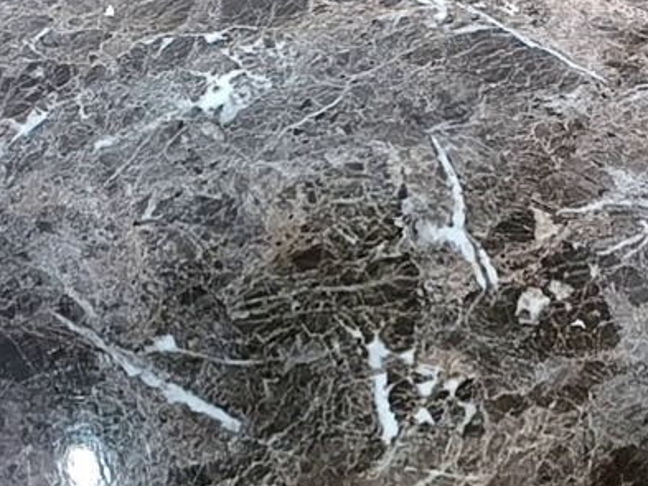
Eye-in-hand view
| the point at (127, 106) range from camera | 23.9 centimetres |
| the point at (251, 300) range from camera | 21.1 centimetres |
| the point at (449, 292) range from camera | 21.7 centimetres |
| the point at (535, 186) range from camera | 23.6 centimetres |
